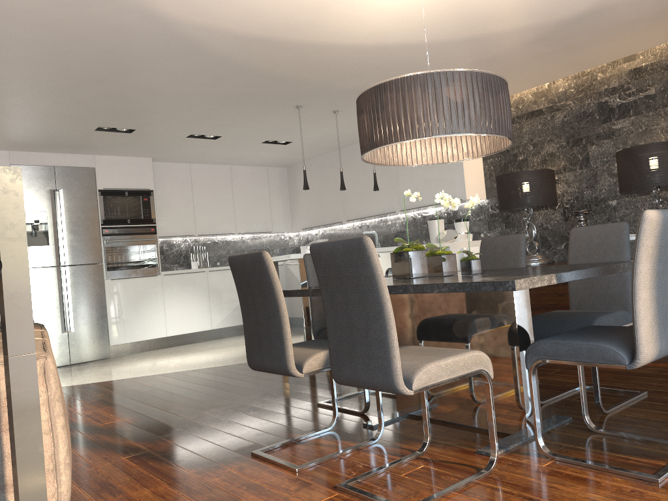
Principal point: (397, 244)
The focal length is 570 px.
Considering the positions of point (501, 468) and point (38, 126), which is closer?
point (501, 468)

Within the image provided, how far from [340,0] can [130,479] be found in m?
2.88

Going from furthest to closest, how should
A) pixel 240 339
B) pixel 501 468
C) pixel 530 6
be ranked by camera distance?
1. pixel 240 339
2. pixel 530 6
3. pixel 501 468

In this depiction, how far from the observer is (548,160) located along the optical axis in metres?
6.04

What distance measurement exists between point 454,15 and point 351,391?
8.77 ft

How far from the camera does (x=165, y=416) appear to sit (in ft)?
12.2

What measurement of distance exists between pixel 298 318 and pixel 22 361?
6.88 meters

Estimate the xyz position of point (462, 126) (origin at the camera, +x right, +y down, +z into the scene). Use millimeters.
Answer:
(299, -544, 2633)

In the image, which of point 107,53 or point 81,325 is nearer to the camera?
point 107,53

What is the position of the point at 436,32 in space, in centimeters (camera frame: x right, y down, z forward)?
(29, -156, 422)

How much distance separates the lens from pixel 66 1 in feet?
10.7

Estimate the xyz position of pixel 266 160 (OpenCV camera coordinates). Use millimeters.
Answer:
(-1925, -1239, 8462)

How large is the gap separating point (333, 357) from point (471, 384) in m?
0.89

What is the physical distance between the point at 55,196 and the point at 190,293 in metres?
1.99

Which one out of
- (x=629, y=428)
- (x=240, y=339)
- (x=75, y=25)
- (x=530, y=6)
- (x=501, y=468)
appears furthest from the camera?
(x=240, y=339)

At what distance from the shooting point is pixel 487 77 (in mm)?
2712

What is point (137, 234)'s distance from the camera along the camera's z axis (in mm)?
7333

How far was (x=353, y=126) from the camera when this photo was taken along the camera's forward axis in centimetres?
684

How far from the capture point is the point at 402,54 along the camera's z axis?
15.1 ft

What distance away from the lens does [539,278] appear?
2.14 metres

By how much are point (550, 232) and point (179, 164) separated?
5158 millimetres

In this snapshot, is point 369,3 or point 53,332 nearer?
point 369,3

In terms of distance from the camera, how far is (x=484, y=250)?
3962 mm
